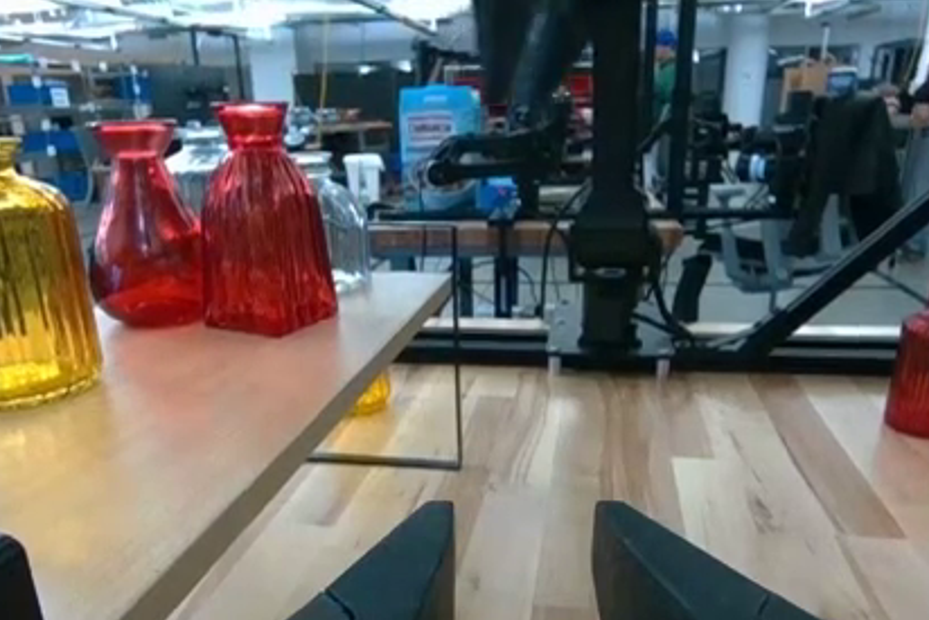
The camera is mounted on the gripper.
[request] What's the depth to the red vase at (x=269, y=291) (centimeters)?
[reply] 36.3 cm.
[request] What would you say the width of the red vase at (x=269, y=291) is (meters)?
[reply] 0.056 m.
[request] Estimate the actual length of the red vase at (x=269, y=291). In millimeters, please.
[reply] 111 mm.
